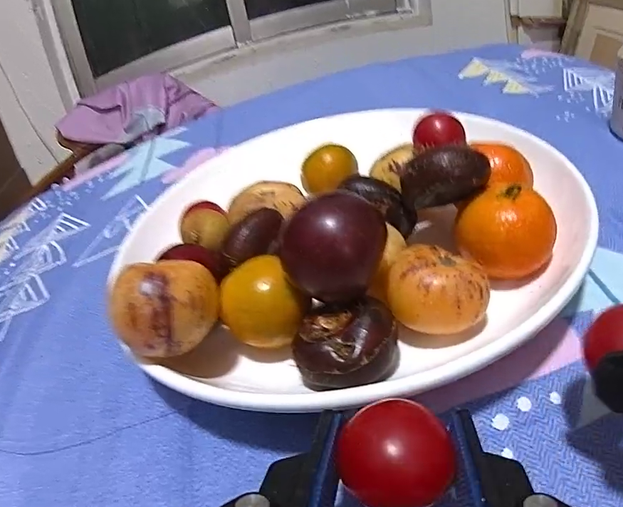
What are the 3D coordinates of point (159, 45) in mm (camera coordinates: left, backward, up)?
(522, -1270, 684)

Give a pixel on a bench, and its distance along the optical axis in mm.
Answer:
[45, 488], 162 mm

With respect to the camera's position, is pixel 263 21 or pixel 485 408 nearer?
pixel 485 408

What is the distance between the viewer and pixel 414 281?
0.155m

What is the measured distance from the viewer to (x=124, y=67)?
1.269m

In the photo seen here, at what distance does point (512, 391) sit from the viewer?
0.148 metres

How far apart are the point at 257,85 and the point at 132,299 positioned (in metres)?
1.259

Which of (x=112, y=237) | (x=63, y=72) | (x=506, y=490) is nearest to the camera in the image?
(x=506, y=490)

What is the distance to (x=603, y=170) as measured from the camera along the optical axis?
0.853ft

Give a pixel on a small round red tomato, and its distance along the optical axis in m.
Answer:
[396, 455], 0.091 m

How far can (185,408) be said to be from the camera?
18.1 cm

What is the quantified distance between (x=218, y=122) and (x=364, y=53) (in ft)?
3.108

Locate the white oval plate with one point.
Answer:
[571,244]

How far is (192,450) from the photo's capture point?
0.535ft

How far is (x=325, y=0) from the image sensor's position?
127.6 centimetres

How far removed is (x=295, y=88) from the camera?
532 millimetres

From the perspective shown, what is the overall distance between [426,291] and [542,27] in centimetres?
155.5

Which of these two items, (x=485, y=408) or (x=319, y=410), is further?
(x=485, y=408)

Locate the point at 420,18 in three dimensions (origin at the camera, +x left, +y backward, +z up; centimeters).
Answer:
(-31.2, -125.0, 77.3)

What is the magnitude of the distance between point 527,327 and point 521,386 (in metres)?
0.038
